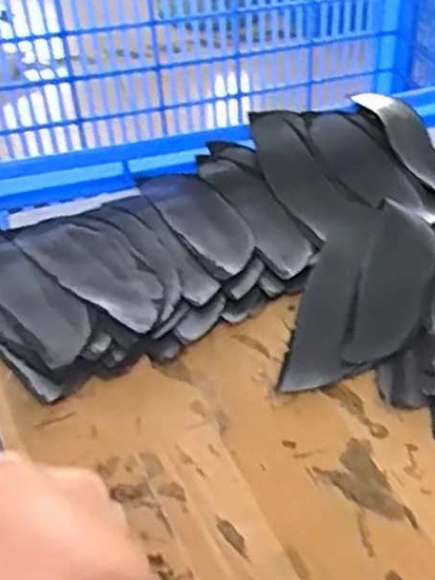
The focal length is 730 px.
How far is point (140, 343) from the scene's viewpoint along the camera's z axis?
0.43m

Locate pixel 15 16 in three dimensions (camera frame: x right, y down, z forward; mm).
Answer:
(-249, -342, 926)

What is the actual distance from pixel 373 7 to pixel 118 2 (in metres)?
0.37

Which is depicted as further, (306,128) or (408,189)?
(306,128)

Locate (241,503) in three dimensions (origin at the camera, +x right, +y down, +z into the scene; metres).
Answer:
(0.013, 0.101, 0.363)

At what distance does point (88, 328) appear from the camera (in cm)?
44.1

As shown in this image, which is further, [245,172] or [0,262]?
[245,172]

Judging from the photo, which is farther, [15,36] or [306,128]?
[15,36]

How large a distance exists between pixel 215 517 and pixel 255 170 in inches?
11.14

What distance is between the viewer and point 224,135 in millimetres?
567

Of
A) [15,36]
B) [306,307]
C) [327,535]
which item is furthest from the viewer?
[15,36]

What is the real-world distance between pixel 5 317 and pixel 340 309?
0.652ft

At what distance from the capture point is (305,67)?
108.7cm

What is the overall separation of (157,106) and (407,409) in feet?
2.54

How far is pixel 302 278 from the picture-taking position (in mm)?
461

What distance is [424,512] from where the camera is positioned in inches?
13.67

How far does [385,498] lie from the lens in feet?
1.17

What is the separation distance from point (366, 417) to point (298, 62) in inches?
31.80

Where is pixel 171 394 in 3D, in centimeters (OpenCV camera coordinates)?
(-2.3, 5.5, 41.2)

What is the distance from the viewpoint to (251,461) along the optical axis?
1.250ft

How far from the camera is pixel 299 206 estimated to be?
0.51 m

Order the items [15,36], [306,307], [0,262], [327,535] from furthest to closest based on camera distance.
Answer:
[15,36] → [0,262] → [306,307] → [327,535]

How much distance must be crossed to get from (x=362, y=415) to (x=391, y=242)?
0.431 feet
